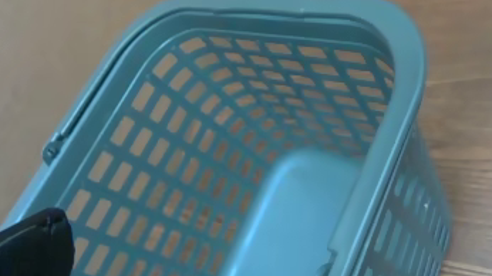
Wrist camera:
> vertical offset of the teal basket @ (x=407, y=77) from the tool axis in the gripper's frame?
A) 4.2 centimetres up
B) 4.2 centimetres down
B)
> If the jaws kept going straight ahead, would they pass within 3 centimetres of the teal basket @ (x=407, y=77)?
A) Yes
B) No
B)
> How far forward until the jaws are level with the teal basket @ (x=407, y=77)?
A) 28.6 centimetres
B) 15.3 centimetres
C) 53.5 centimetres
B)
